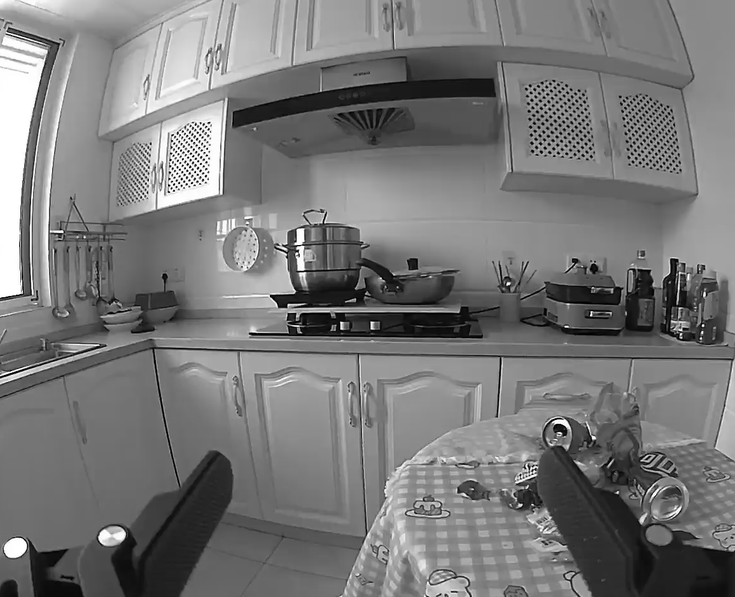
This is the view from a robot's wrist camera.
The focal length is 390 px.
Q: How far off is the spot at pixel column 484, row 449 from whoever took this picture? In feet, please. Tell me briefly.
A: Around 1.9ft.
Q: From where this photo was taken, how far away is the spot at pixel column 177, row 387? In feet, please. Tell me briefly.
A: I'd estimate 4.3ft.
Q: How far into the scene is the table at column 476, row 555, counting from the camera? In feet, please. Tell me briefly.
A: The table at column 476, row 555 sits about 1.1ft away.
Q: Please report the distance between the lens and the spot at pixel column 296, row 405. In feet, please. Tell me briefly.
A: Close to 3.9ft.
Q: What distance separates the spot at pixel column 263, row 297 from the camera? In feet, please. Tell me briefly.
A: Close to 6.0ft.
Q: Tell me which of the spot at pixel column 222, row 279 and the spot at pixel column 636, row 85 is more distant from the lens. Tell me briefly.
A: I'd go with the spot at pixel column 222, row 279.
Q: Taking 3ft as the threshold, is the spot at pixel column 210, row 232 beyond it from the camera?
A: Yes
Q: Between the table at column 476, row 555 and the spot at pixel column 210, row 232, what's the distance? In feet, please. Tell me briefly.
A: About 6.2ft.
